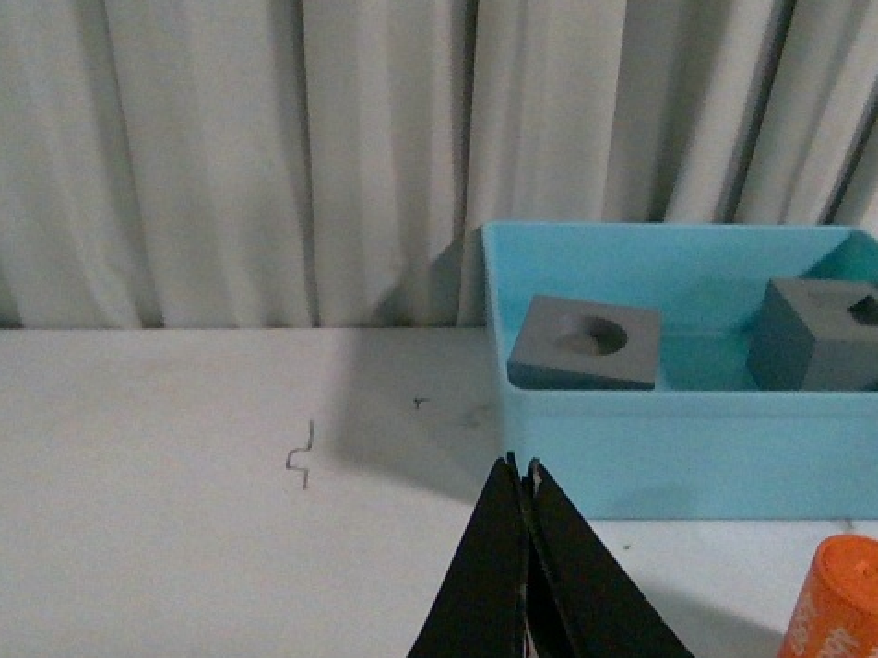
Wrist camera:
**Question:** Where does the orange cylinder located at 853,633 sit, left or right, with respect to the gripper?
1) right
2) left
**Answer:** 1)

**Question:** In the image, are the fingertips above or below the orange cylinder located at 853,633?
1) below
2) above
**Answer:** 2)

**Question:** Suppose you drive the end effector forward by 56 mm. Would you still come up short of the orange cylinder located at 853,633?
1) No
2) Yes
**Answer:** 2)

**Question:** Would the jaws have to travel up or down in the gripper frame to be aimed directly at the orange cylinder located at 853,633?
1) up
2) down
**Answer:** 2)

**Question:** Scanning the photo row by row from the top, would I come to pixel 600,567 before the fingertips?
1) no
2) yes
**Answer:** 1)

